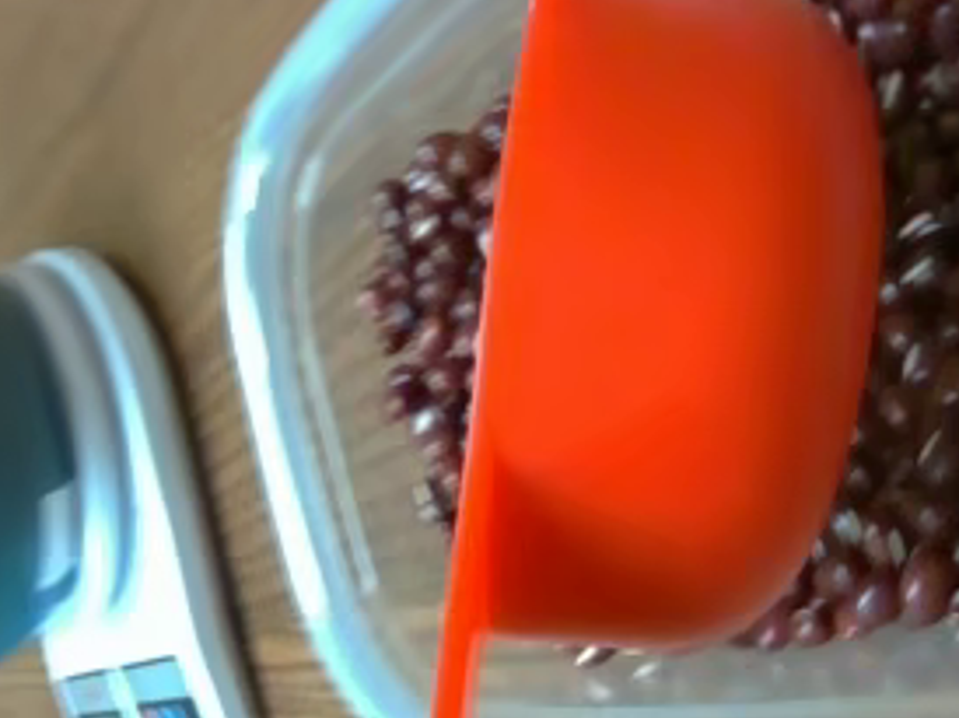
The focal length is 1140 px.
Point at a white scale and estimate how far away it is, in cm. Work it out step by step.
Pixel: (141, 646)
Edge pixels: (56, 561), (209, 522)
Span in pixels = sqrt((209 - 56)^2 + (561 - 522)^2) = 158 px
True span: about 5.3 cm
Depth = focal length * true span / span in pixels = 1140 * 5.3 / 158 = 38.2 cm
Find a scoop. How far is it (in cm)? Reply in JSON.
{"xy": [680, 295], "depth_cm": 8.9}
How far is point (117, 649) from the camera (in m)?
0.420
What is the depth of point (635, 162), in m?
0.091
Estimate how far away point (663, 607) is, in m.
0.096
